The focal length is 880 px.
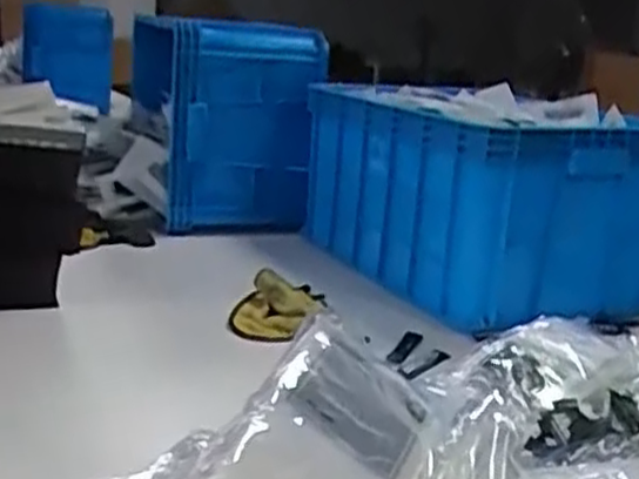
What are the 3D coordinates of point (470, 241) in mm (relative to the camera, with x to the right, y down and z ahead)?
(234, 3, 1372)

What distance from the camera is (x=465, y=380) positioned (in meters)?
0.98

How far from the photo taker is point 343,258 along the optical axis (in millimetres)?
1618

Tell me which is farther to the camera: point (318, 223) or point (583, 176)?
point (318, 223)

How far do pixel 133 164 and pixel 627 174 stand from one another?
0.94m

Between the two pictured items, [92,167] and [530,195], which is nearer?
[530,195]

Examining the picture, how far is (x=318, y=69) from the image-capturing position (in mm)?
1918

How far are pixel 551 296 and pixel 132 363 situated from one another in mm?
648

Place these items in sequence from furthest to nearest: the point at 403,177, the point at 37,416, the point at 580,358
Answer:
the point at 403,177, the point at 37,416, the point at 580,358

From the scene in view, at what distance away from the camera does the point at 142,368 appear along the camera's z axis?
129.0 centimetres

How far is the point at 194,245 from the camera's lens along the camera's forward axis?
1.69 metres

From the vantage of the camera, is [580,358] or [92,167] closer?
[580,358]

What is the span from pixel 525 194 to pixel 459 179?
0.10 meters

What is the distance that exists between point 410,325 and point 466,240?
0.16 metres

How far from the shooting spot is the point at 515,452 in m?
0.61

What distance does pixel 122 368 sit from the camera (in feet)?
4.22

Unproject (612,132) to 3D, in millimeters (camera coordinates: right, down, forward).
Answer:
(452, -166, 1368)

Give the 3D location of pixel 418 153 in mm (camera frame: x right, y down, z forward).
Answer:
(160, -140, 1426)

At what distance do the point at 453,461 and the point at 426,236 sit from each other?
0.85m

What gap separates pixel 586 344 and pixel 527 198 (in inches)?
12.94

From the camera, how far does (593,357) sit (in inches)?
41.33

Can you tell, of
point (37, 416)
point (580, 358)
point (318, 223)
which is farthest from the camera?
point (318, 223)

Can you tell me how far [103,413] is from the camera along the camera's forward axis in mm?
1286
